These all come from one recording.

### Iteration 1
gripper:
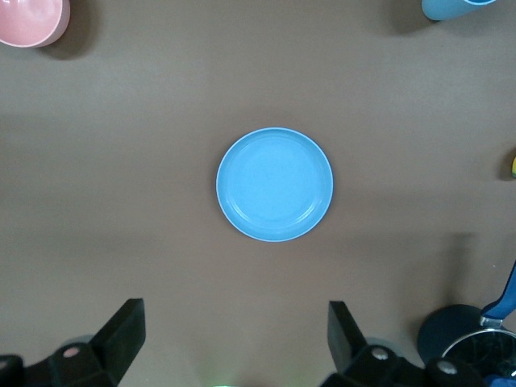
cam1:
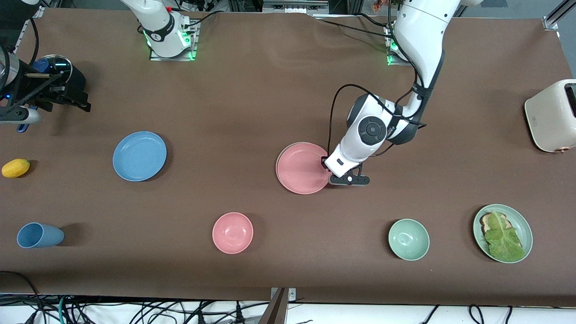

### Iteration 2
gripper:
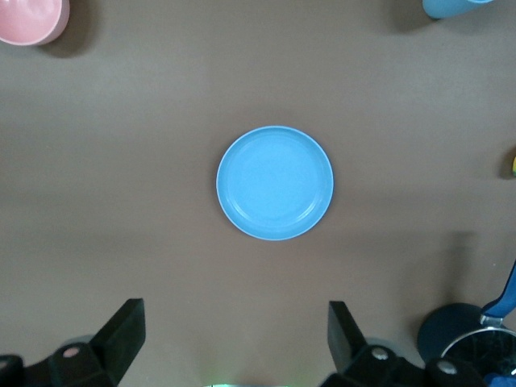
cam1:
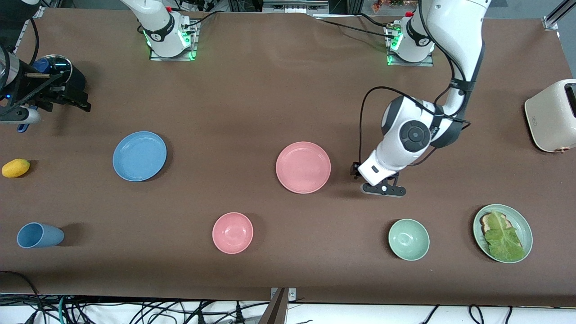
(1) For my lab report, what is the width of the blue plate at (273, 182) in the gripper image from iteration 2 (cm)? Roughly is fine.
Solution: 20
